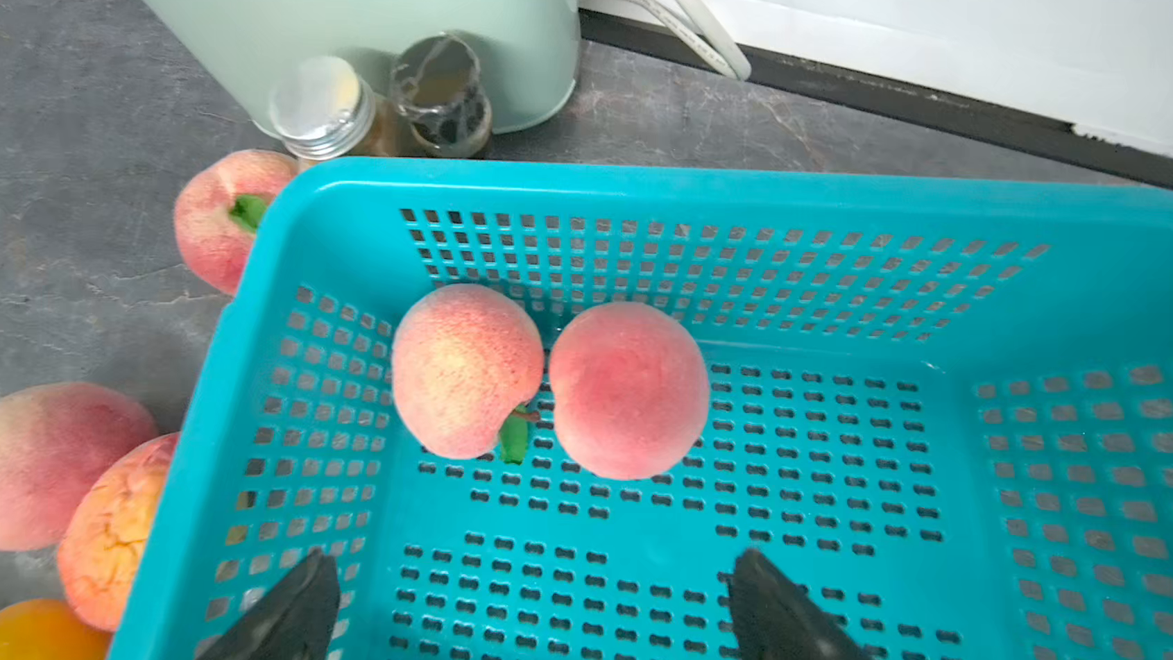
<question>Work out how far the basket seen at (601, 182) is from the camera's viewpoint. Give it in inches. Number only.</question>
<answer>7.0</answer>
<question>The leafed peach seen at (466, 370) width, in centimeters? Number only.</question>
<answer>6.3</answer>
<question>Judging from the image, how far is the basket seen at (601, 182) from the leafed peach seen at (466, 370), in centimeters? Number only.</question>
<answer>9.0</answer>
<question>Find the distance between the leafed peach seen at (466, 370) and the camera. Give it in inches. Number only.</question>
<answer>7.6</answer>
